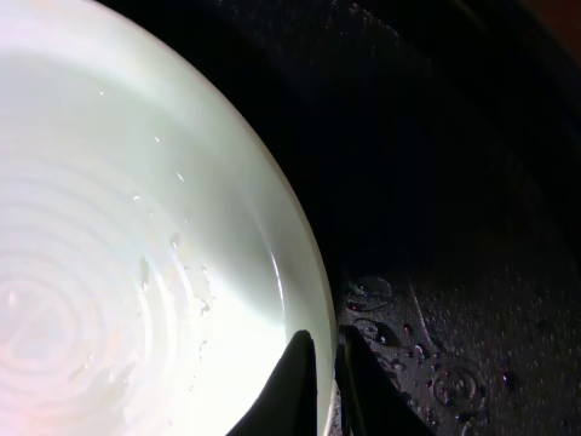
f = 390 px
If I'm looking through this camera, how far away is the spot at pixel (x=511, y=254), in m? Reply in plain English.
Answer:
Looks like 0.109 m.
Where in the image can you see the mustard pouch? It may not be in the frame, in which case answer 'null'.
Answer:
null
If I'm looking through this camera, how far away is the spot at pixel (x=455, y=231), in m? Reply in plain English.
Answer:
Around 0.110 m.
At which pixel can you see the wet tray, and how far away, in m? It may not be in the frame, in which case answer 'null'.
Answer:
(x=477, y=244), 0.110 m
